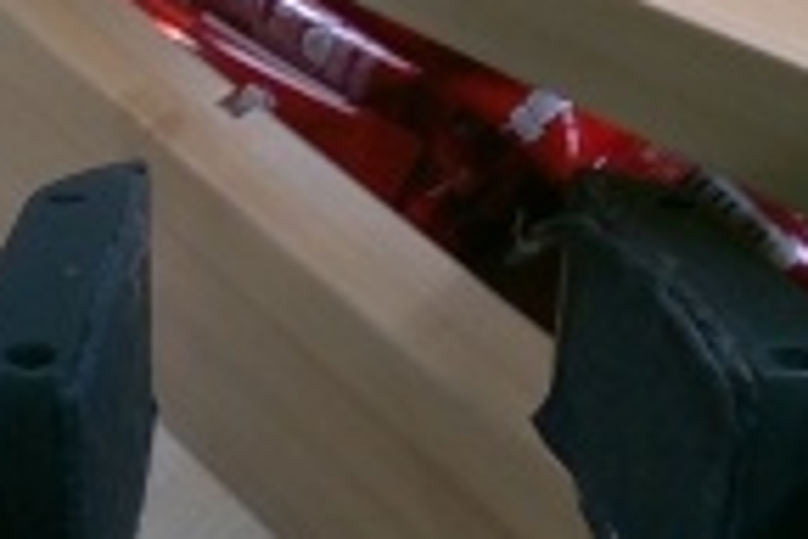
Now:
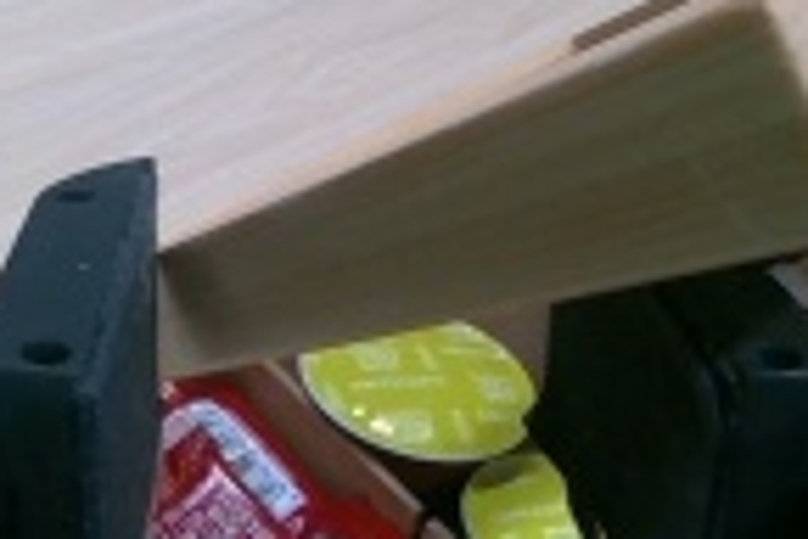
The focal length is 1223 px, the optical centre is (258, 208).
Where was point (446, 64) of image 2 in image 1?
out of view
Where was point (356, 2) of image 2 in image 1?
out of view
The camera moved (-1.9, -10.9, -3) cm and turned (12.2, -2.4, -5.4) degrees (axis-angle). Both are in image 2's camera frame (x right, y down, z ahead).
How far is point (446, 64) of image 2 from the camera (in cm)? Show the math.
Same point in image 1: out of view, so can't triangulate
Depth by eye ≈ 49.3 cm
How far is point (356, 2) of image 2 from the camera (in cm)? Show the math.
Same point in image 1: out of view, so can't triangulate
Depth by eye ≈ 52.4 cm
